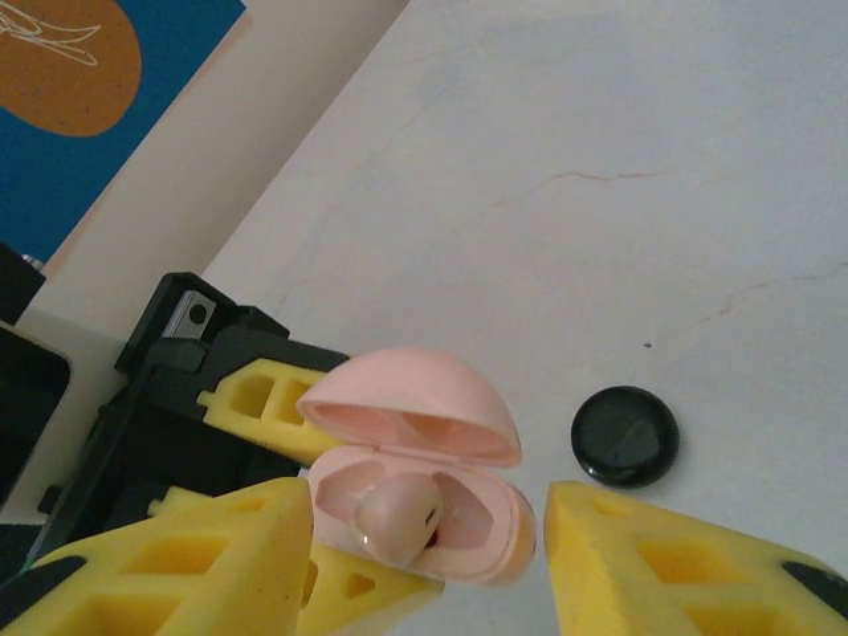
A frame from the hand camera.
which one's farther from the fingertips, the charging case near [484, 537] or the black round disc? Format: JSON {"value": "black round disc"}
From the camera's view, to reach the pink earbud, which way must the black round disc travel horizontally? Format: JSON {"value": "left"}
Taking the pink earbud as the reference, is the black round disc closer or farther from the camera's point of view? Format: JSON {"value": "farther"}
